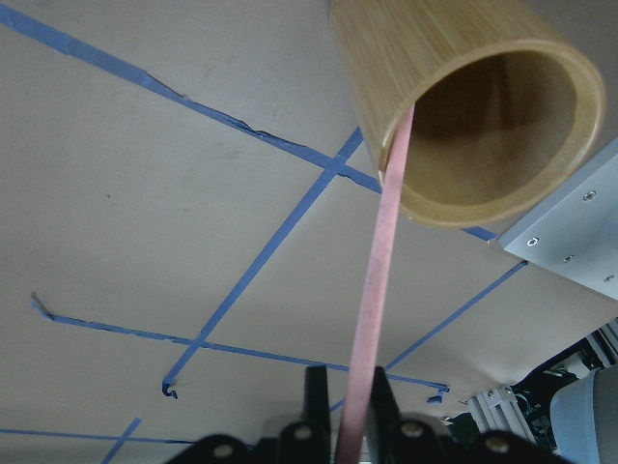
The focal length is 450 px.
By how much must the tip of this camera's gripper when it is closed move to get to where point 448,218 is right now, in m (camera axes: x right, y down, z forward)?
(0.047, -0.063, 0.032)

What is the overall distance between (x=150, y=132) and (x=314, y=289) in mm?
210

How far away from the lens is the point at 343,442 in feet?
0.42

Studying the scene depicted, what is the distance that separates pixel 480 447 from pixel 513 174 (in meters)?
0.13

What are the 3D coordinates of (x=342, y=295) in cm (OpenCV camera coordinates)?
(3.0, 6.1, 43.6)

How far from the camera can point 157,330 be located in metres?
0.42

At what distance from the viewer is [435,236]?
397mm

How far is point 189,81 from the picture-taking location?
261mm

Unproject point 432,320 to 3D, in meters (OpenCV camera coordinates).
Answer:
(0.134, 0.098, 0.499)

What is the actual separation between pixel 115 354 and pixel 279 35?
0.35m

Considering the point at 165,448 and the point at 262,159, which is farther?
the point at 165,448

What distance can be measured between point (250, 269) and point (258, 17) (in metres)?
0.21

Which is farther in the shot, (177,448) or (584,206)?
(177,448)

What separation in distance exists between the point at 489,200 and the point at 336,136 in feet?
0.43

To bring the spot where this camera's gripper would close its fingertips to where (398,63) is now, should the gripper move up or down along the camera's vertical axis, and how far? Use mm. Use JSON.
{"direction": "up", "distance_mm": 121}

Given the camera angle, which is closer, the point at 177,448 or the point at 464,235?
the point at 464,235

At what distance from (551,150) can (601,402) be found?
0.841 feet

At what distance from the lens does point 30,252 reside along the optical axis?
331 millimetres

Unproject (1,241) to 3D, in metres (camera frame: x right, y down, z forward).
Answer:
(-0.221, 0.006, 0.319)

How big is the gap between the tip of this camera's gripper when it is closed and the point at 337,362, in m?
0.38

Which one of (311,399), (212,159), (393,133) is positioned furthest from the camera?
(212,159)

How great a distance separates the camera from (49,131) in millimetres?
267

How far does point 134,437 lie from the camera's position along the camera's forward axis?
58.3cm

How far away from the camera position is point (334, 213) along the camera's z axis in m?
0.35

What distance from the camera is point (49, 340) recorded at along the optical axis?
408 mm

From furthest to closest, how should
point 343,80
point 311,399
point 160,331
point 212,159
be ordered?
point 160,331 → point 212,159 → point 343,80 → point 311,399

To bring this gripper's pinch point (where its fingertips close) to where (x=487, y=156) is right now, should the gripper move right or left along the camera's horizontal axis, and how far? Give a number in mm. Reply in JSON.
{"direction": "right", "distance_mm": 71}
